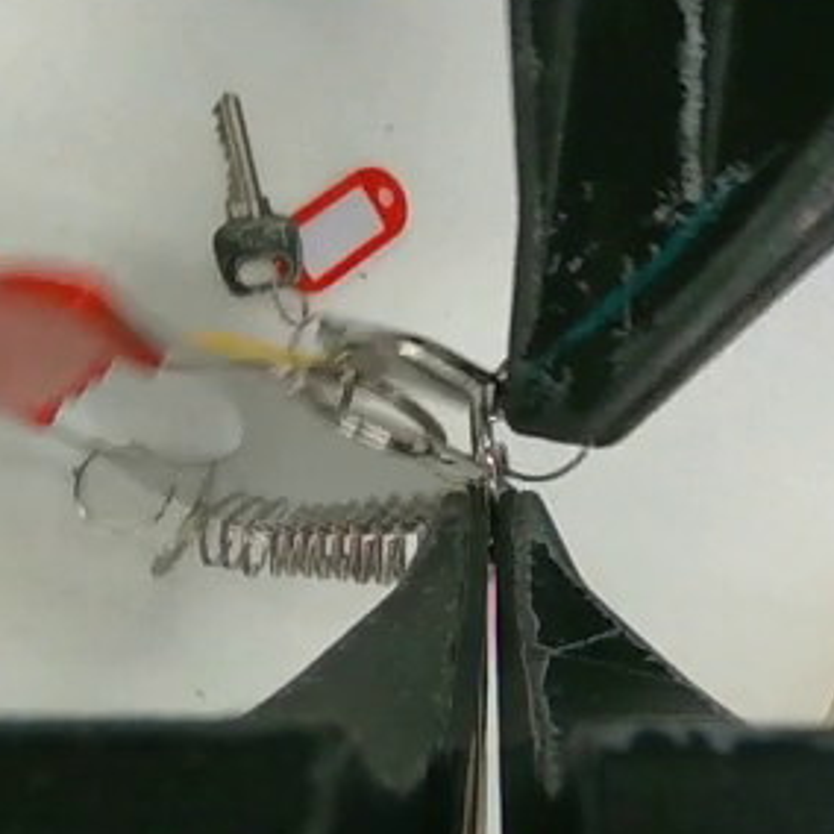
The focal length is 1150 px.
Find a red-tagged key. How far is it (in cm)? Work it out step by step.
Location: (356, 215)
Edge pixels: (320, 194), (366, 258)
Apparent span = sqrt((366 - 320)**2 + (258 - 194)**2) = 79 px
Physical span ~ 2.2 cm
Depth = focal length * physical span / apparent span = 1150 * 2.2 / 79 = 32.0 cm
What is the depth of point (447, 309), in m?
0.350
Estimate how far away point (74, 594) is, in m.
0.271
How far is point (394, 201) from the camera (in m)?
0.334
